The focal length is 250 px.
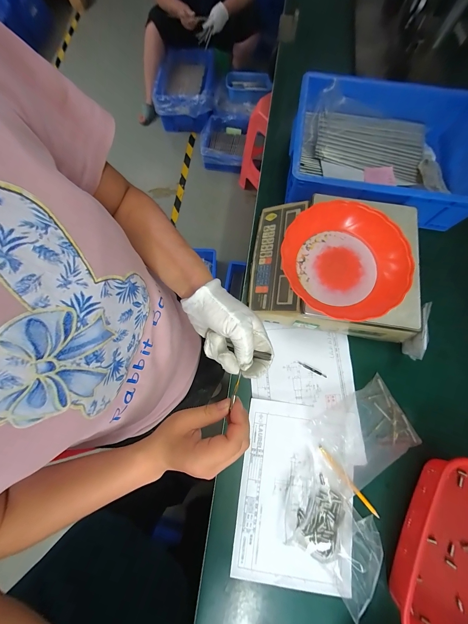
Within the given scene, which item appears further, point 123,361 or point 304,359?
point 304,359

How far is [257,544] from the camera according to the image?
436mm

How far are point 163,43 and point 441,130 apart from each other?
1.272 metres

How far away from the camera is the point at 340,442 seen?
0.477 meters

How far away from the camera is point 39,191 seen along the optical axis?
6.44 inches

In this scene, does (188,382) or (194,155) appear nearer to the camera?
(188,382)

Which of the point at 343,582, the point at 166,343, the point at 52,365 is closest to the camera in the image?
the point at 52,365

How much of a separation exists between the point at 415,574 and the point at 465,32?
49.45 inches

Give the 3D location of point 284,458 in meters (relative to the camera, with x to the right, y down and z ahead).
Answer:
(0.096, 0.280, 0.472)

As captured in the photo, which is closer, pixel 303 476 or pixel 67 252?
pixel 67 252

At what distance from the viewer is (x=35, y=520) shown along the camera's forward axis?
246 mm

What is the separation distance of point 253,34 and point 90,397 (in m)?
1.760

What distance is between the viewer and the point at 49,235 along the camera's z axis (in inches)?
6.76

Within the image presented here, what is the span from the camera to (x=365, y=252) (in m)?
0.452

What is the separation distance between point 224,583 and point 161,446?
391 millimetres

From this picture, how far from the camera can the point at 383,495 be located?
0.459m

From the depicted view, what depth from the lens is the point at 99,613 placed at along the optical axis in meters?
0.385

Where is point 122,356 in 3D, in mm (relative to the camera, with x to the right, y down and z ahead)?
(-107, 43, 239)

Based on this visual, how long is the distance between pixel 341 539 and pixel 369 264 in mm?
479

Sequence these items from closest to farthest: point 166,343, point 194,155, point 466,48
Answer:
point 166,343 → point 466,48 → point 194,155

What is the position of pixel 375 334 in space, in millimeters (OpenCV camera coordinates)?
(273, 43, 478)

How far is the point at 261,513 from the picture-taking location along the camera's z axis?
17.60 inches

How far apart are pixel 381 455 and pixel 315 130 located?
0.715 meters
